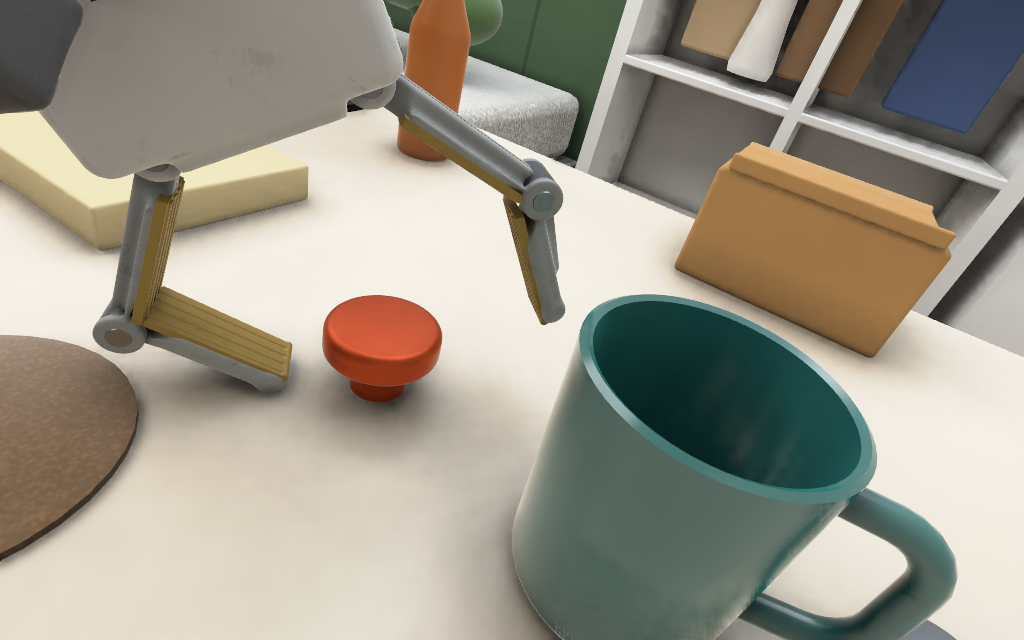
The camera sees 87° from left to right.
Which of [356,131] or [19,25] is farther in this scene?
[356,131]

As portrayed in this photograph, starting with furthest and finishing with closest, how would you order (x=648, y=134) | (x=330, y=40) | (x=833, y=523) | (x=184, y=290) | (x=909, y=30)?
(x=648, y=134)
(x=909, y=30)
(x=184, y=290)
(x=833, y=523)
(x=330, y=40)

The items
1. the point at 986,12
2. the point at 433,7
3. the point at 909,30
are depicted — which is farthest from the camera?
the point at 909,30

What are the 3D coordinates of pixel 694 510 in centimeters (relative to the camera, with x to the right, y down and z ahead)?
(4.3, 4.5, 12.7)

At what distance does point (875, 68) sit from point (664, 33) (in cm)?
54.8

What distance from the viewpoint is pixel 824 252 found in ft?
1.264

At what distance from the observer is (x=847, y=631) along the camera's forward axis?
163 millimetres

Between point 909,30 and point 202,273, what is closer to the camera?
point 202,273

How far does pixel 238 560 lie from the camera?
0.175m

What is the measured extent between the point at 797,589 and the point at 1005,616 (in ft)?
0.326

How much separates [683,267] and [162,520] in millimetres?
384

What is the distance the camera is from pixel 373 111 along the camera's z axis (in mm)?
614

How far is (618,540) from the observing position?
143 millimetres

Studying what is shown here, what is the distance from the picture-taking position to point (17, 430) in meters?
0.189

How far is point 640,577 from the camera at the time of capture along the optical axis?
0.145 metres

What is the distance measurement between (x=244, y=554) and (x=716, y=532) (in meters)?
0.148

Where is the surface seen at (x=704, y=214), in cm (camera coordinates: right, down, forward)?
(15.0, -8.2, 41.7)

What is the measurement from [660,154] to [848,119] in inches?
20.78

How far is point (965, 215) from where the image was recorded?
122.2 centimetres

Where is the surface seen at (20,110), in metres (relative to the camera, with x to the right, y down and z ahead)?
(-0.083, -0.035, 0.091)

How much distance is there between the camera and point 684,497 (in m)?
0.126

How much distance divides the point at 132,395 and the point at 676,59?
1718 mm
